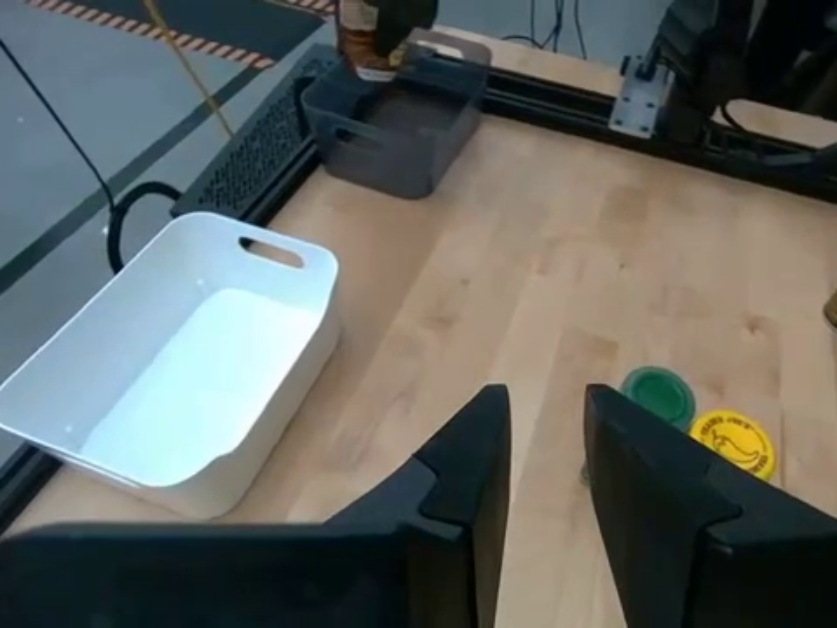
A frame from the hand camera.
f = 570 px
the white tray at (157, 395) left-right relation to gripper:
left
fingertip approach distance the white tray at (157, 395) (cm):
28
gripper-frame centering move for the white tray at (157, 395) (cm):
left: 26, down: 14
